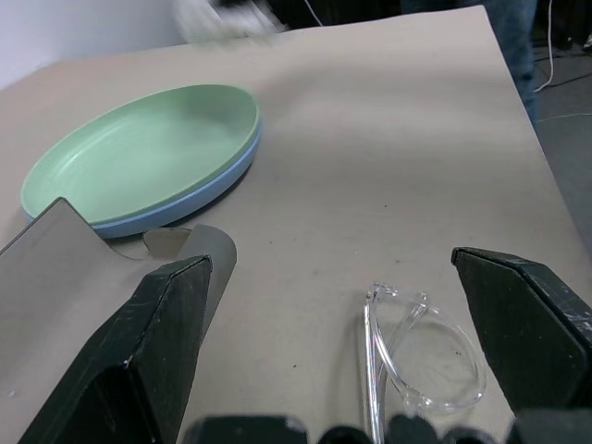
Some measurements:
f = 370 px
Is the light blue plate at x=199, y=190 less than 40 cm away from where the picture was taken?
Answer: yes
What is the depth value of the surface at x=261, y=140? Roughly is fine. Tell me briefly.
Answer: Roughly 32 cm from the viewpoint.
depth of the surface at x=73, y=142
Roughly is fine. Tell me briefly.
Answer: Approximately 34 cm.
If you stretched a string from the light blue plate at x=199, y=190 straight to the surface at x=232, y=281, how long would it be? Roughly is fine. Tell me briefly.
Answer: The distance is about 8 cm.
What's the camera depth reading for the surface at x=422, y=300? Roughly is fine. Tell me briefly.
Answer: Looks like 18 cm.
